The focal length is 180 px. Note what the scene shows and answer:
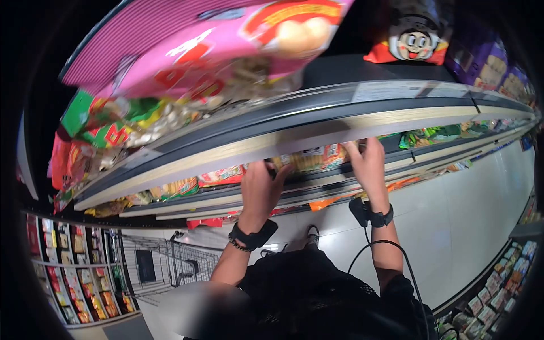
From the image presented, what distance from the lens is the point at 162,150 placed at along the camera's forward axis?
19.3 cm

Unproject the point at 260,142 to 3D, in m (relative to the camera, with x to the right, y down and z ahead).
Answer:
(-0.022, -0.031, 0.171)

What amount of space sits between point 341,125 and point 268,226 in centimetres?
27.7

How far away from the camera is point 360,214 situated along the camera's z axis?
0.349 m

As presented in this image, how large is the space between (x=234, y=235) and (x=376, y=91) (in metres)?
0.334

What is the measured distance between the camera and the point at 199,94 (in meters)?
0.095

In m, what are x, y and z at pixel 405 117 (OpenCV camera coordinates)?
(0.135, -0.061, 0.151)

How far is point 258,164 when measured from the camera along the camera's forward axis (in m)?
0.310

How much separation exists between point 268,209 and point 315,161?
14.1 cm

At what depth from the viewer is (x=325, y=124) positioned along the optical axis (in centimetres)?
16.3

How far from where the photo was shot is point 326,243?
4.707 feet

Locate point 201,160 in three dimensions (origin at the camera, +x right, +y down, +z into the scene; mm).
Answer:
(-90, -14, 179)

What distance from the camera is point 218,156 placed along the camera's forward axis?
0.176 metres

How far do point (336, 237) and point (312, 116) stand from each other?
166.1cm

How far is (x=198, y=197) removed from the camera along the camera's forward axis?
458 mm

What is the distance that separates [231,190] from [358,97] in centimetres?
38.8

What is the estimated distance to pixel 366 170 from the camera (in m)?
0.293
